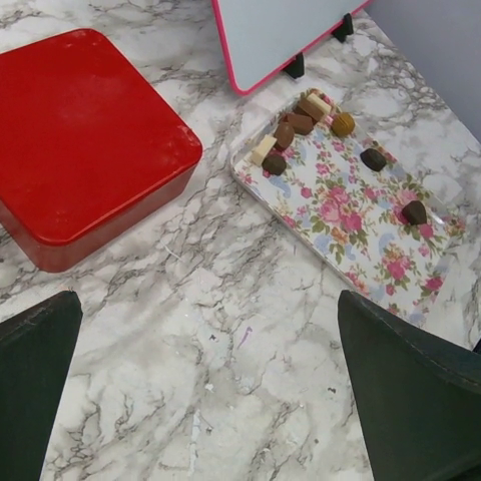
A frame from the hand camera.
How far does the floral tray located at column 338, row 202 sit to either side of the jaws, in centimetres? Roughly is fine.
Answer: 15 cm to the right
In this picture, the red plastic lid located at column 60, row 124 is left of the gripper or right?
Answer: left
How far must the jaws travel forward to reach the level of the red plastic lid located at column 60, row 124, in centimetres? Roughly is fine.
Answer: about 25 cm
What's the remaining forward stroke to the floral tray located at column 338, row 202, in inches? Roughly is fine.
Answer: about 12 in
